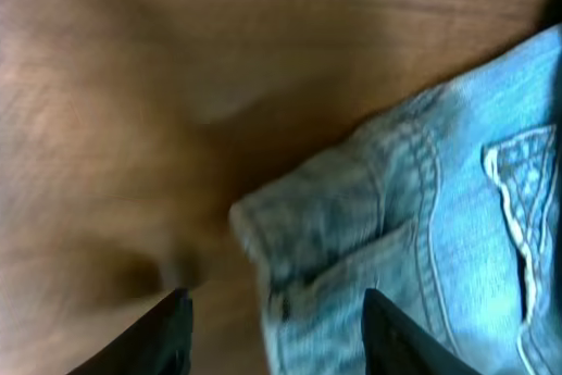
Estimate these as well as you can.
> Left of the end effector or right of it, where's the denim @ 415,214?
I'm going with right.
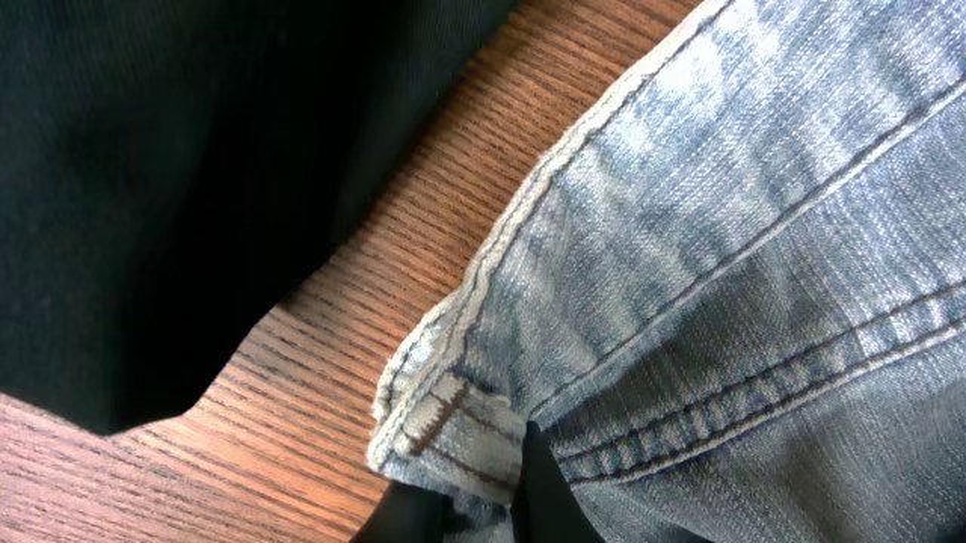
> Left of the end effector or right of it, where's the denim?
I'm going with right.
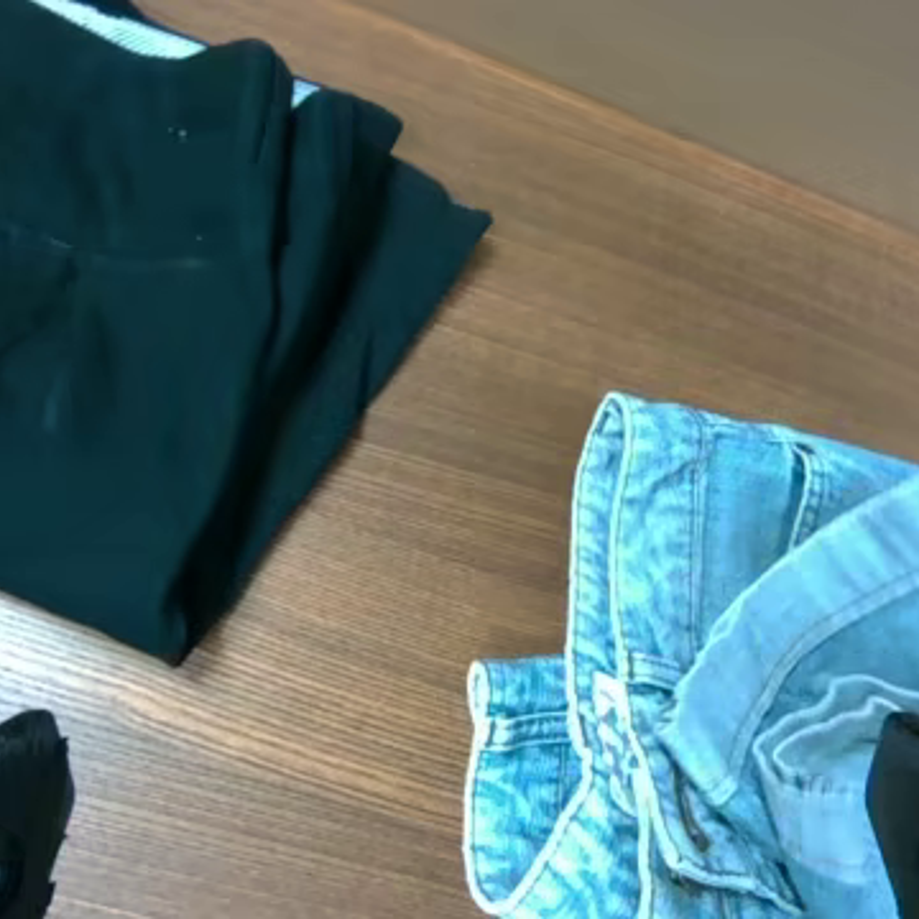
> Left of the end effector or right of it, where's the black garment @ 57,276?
I'm going with left.
